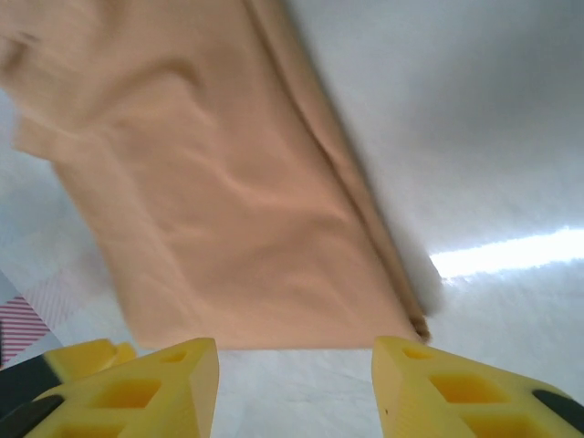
* **distance from the spot at pixel <349, 257> to the spot at pixel <536, 232> (m):** 0.066
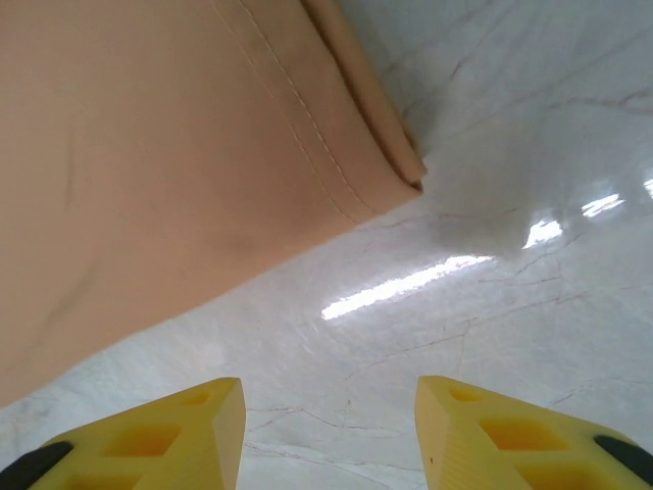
* **distance from the spot at pixel <447, 259> to the spot at pixel <20, 193> (m):** 0.156
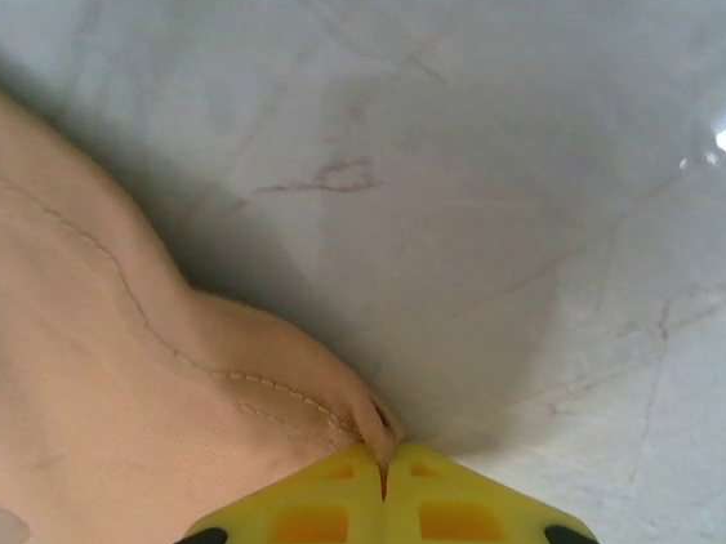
* **distance from the spot at pixel <89, 342> to the spot at pixel <123, 476> (m):** 0.040
